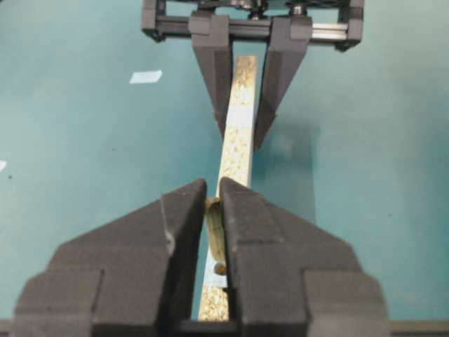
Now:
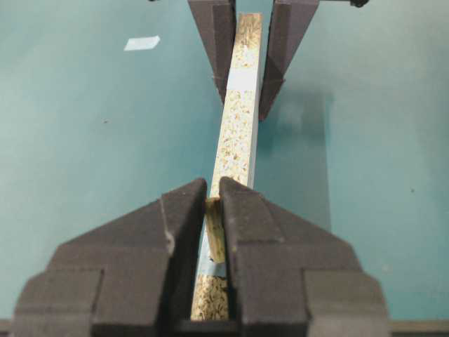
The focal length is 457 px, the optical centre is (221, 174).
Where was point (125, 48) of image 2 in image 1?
[130, 81]
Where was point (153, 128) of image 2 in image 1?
[155, 153]
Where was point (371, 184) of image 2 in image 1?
[353, 209]
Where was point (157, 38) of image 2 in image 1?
[160, 72]
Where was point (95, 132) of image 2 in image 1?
[102, 156]
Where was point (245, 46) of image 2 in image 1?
[242, 86]
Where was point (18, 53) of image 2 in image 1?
[29, 82]
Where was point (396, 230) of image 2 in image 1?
[376, 249]
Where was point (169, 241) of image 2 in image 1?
on the gripper
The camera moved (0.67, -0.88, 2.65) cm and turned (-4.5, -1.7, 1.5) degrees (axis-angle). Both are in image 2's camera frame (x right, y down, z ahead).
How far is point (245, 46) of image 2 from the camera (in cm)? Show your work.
Match in image 1: (242, 86)
Lens distortion: small
With the camera's turn undone = (242, 86) rotated by (4.5, 1.7, -1.5) degrees = (253, 47)
Shift in x = 253 - 245 = 8 px, too small to triangulate
Depth ≈ 27.0 cm
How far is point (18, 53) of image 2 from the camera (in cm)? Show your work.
Match in image 1: (29, 82)
Lens distortion: small
With the camera's turn undone = (29, 82) rotated by (4.5, 1.7, -1.5) degrees = (39, 50)
Shift in x = 39 - 18 = 21 px
Pixels from centre = 39 - 221 = -182 px
Depth = (focal length · move right - pixels from centre · move ahead) / shift = (457 · 0.67 - (-182) · 2.65) / 21 = (306.19 - (-482.3)) / 21 = 788.49 / 21 = 37.5 cm
